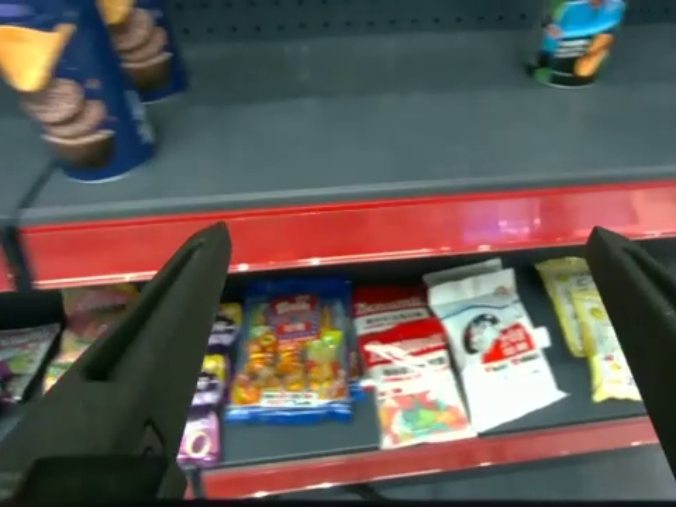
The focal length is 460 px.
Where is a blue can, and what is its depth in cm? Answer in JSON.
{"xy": [44, 35], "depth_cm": 24.8}
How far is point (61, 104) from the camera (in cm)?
27.2
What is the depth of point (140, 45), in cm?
36.4
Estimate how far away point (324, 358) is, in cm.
65.1
